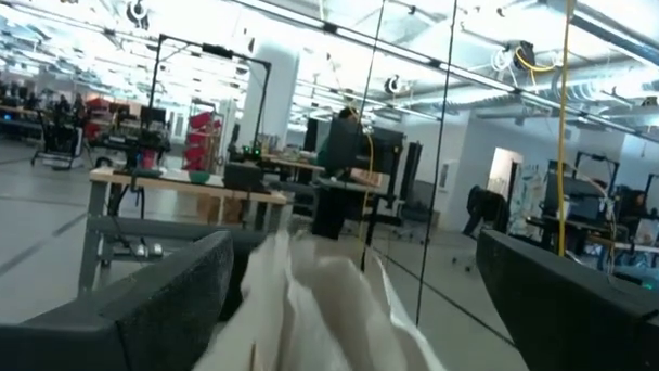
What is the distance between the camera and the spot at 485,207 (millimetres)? 5227 mm
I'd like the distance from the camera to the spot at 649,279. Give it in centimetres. 401.6 cm
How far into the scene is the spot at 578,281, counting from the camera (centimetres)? 7.1 cm
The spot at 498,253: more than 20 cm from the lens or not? no
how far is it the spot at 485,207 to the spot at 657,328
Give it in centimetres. 565.9 cm
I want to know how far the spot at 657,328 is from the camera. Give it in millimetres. 56 mm
